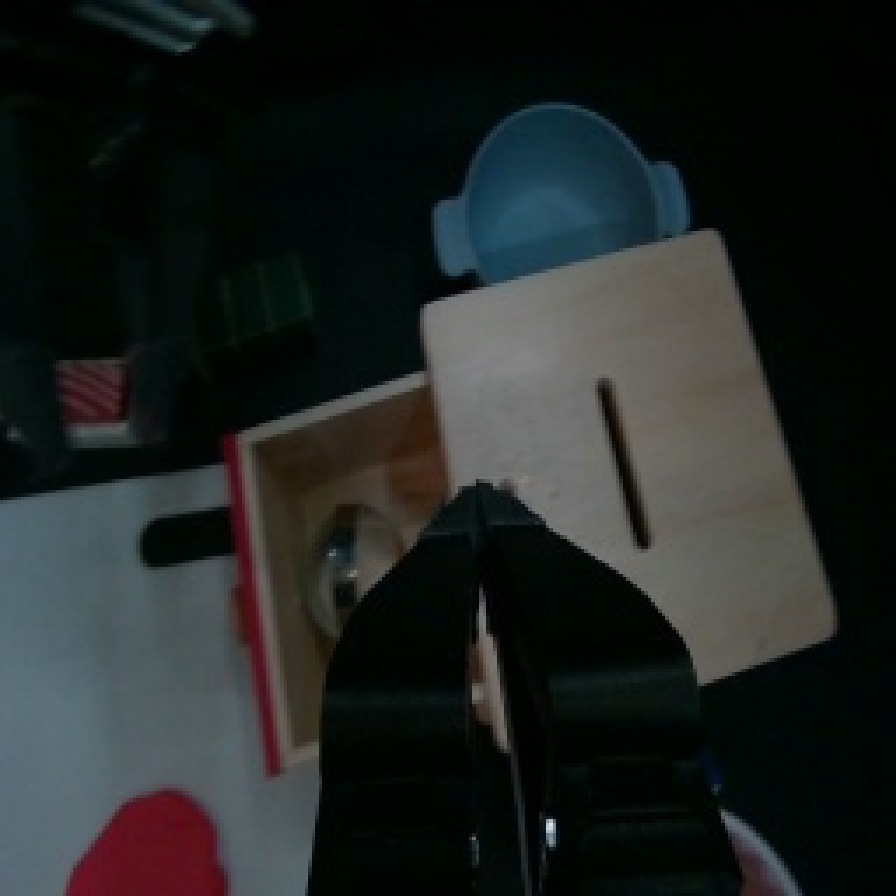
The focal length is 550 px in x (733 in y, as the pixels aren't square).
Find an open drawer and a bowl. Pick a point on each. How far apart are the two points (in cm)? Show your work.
Open drawer: at (253, 561), depth ≈ 23.7 cm
Bowl: at (554, 183), depth ≈ 37.2 cm
Gap in the image plane ≈ 23.3 cm
Depth gap = 37.2 - 23.7 = 13.5 cm
Distance = sqrt(gap in the image plane^2 + depth gap^2) = sqrt(23.3^2 + 13.5^2) = 26.9 cm
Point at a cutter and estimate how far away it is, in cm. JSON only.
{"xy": [348, 554], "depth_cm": 27.9}
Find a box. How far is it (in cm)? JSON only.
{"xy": [614, 456], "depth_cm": 24.2}
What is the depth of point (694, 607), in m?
0.226
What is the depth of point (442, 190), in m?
0.396
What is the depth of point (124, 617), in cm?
32.0
